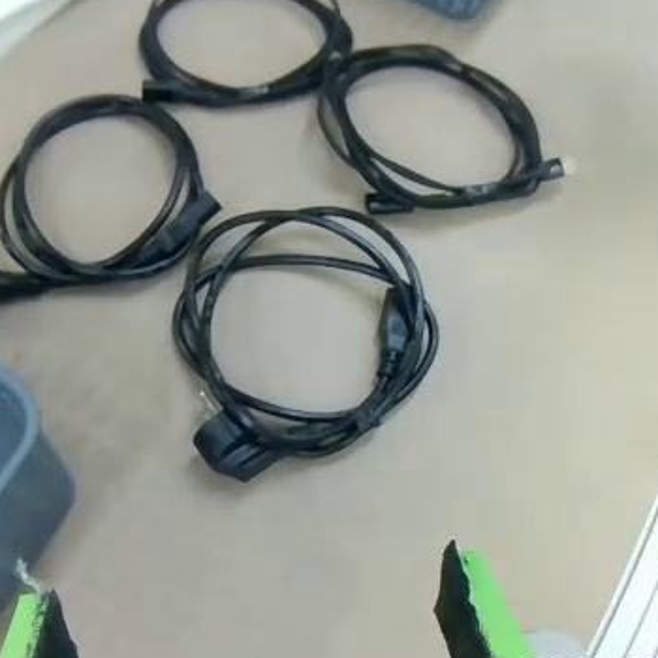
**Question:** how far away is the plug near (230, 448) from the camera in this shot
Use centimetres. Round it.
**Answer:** 37 centimetres.

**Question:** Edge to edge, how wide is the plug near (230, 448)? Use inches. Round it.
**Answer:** 1 inch.

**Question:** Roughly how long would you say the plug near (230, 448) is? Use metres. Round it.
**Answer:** 0.04 metres.

